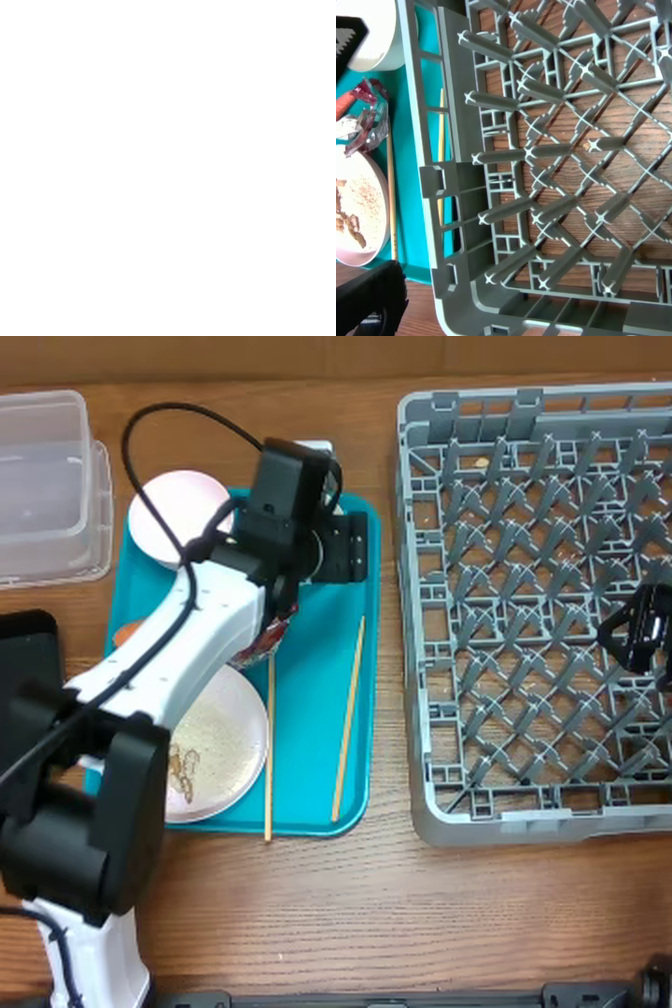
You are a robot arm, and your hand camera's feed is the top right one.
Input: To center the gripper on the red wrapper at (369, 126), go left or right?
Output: left
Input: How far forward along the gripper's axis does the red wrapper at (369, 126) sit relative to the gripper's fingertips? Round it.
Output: 32 centimetres
